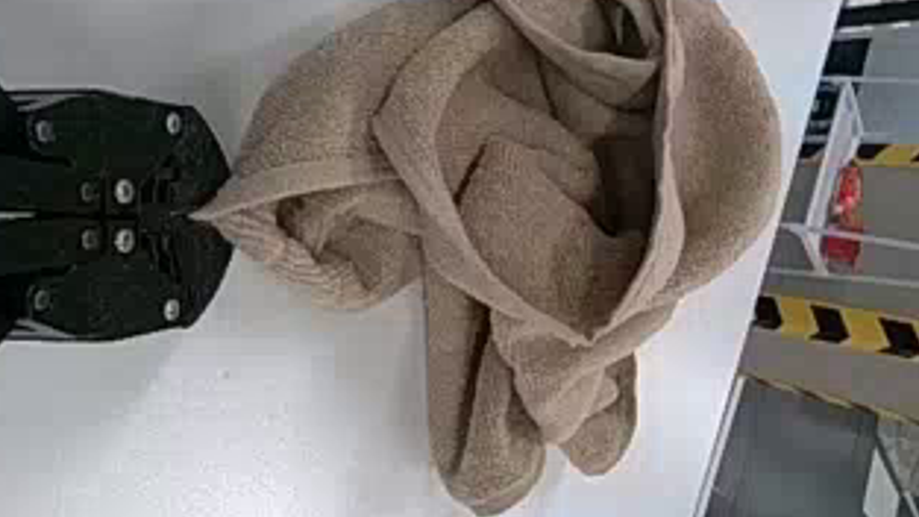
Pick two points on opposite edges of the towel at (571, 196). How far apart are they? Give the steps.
Real size ≈ 17.7 cm
Edges: (310, 53), (712, 274)
Apparent size = √((712 - 310)² + (274 - 53)²) = 459 px
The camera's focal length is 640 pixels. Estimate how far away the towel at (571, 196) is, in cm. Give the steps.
Distance from the camera = focal length · real size / apparent size = 640 · 17.7 / 459 = 24.7 cm
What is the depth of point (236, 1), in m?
0.20
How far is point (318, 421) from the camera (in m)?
0.24
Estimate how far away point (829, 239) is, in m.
1.91
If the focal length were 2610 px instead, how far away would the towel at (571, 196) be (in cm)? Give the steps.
Distance from the camera = focal length · real size / apparent size = 2610 · 17.7 / 459 = 100.6 cm
